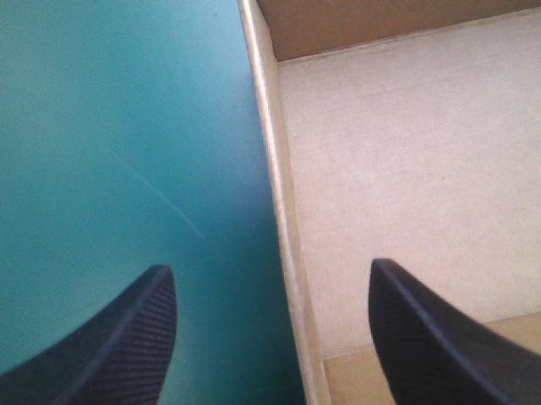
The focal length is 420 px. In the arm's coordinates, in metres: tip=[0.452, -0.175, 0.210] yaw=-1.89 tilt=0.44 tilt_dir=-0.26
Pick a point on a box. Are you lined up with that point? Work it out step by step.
Box: pixel (401, 105)
Spot straight below the gripper: (276, 250)
Error right in the image ≈ 0.075 m
Error up in the image ≈ 0.083 m
Image right, in the arm's axes = (cos(yaw), sin(yaw)) = (cos(-1.89), sin(-1.89)) = (-0.314, -0.949)
Image up, in the arm's axes = (-sin(yaw), cos(yaw)) = (0.949, -0.314)
Move = error right × image right + error up × image up = 0.075 × (-0.314, -0.949) + 0.083 × (0.949, -0.314) = (0.055, -0.097) m
Target = tip + move = (0.452, -0.175) + (0.055, -0.097) = (0.507, -0.272) m
Distance to move = √(0.055² + (-0.097)²) = 0.112 m
Lined up (within 0.02 m)? 0.112 ≥ 0.02, so no
